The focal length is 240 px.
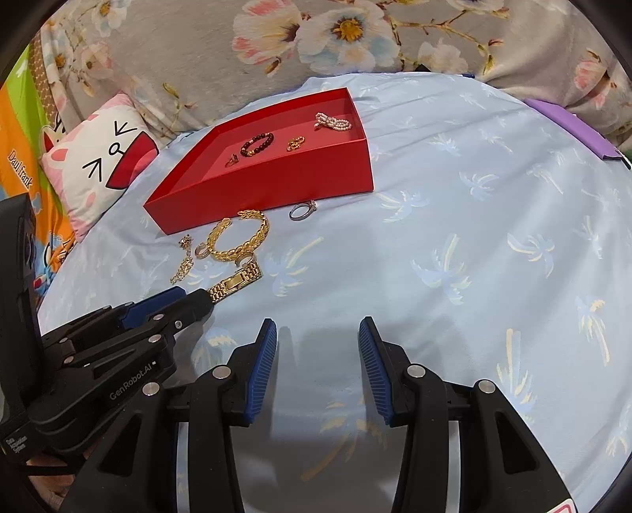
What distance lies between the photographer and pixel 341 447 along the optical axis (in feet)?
0.303

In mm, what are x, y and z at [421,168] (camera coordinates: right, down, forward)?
(101, -94, 209)

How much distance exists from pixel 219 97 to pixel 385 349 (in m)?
0.696

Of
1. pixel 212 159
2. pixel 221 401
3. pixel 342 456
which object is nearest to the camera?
pixel 221 401

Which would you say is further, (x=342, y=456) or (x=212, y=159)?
(x=212, y=159)

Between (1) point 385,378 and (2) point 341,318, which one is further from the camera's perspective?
(2) point 341,318

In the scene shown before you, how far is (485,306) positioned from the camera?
115 mm

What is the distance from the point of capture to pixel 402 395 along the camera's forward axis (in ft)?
0.224

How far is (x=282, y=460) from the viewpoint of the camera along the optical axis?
93mm

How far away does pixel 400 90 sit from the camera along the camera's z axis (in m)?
0.342

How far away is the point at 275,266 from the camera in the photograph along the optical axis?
17.7cm

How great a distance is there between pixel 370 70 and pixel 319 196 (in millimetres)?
473

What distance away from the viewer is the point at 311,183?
0.654ft

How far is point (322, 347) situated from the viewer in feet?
0.425

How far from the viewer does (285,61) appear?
1.387 feet

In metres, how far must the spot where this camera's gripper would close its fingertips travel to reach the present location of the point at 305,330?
0.012

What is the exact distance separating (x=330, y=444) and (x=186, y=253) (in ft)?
0.686

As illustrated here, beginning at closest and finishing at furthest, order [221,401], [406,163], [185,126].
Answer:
1. [221,401]
2. [406,163]
3. [185,126]

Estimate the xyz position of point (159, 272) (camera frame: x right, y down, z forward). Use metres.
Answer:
(-0.161, 0.007, 0.213)

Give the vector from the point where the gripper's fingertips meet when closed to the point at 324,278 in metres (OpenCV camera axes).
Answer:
(0.003, -0.028, 0.030)

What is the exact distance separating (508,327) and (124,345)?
0.197m

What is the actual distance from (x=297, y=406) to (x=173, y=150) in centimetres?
62.5

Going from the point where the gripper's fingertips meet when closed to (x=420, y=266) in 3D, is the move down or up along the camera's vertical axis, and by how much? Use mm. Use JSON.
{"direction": "up", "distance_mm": 36}

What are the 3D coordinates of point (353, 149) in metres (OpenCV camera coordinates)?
(0.027, -0.090, 0.172)

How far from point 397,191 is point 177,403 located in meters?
0.208

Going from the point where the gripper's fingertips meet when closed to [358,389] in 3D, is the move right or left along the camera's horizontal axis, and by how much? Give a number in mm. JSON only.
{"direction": "right", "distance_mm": 19}

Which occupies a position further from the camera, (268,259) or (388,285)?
(268,259)
